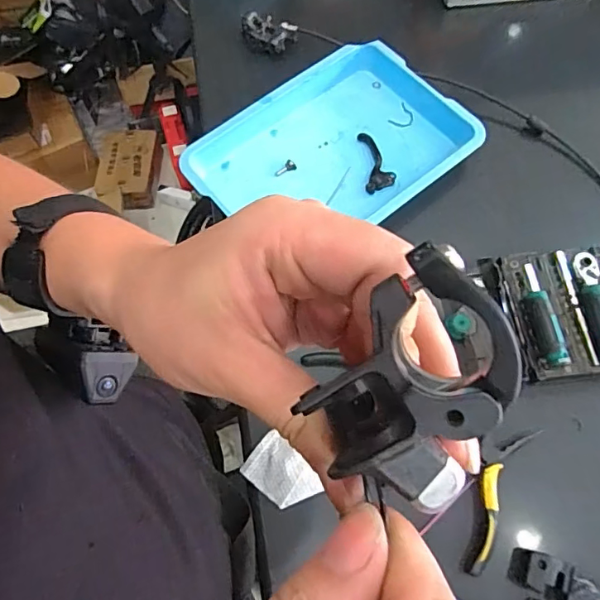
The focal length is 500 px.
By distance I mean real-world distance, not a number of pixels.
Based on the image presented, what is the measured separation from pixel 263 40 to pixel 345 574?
28.53 inches

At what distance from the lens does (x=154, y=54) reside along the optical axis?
144.2cm

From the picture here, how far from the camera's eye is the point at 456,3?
74.3 centimetres

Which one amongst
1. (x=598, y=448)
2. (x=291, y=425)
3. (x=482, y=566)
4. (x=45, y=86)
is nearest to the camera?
(x=291, y=425)

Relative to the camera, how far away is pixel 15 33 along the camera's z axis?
4.796 feet

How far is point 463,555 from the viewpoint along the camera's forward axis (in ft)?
1.614

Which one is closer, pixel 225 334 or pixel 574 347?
pixel 225 334

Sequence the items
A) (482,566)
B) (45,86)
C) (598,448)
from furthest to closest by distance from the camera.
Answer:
(45,86) → (598,448) → (482,566)

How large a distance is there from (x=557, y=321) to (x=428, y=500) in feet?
1.484

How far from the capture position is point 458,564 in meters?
0.490

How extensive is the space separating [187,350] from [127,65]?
1.544 meters

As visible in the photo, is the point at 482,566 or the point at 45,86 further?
the point at 45,86

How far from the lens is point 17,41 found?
4.822 feet

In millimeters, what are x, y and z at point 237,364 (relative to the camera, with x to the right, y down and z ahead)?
(-21, 20, 164)

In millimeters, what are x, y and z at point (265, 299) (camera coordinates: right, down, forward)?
(-12, -1, 161)

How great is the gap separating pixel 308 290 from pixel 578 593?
1.502ft

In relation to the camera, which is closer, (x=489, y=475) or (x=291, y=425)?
(x=291, y=425)

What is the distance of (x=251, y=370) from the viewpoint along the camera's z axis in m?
0.164

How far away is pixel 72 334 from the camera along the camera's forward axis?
0.261 m

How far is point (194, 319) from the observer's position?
166 millimetres

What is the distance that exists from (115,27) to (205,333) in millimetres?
1558

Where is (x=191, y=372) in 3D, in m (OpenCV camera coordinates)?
(-0.038, 0.024, 0.173)
